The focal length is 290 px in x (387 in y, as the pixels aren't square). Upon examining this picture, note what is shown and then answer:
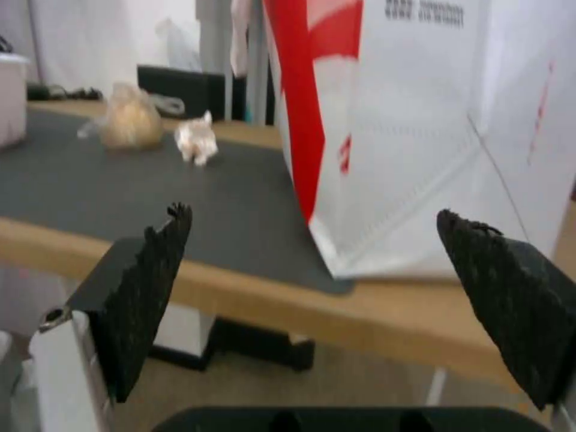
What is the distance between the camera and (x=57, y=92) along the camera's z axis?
2.818 feet

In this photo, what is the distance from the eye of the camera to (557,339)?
71 millimetres

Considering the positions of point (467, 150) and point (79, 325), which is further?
point (467, 150)

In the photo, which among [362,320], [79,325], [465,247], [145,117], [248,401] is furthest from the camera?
[248,401]

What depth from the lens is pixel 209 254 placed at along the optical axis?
0.255m

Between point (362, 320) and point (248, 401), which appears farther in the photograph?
point (248, 401)

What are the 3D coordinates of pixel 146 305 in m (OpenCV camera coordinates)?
(-0.043, 0.020, 0.089)

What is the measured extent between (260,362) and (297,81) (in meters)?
1.135

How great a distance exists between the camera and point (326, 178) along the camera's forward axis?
23.4cm

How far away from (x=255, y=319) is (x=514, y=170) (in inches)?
8.48

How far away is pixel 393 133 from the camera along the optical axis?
218mm

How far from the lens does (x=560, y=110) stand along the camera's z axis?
0.713 ft

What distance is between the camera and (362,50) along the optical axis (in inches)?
8.23

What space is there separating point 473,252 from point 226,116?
97.2 centimetres

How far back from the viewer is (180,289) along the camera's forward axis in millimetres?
230

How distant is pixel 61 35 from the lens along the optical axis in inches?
36.72

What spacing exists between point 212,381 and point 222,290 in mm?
1036

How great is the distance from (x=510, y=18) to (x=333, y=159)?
14.1 centimetres

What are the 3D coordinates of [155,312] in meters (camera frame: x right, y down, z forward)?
(-0.043, 0.023, 0.094)

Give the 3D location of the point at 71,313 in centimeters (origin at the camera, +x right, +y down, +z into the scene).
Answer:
(-5.3, 1.7, 7.0)

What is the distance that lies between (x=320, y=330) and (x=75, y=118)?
27.27 inches

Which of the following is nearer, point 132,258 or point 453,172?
point 132,258

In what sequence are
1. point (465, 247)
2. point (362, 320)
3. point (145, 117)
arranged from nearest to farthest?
point (465, 247) < point (362, 320) < point (145, 117)
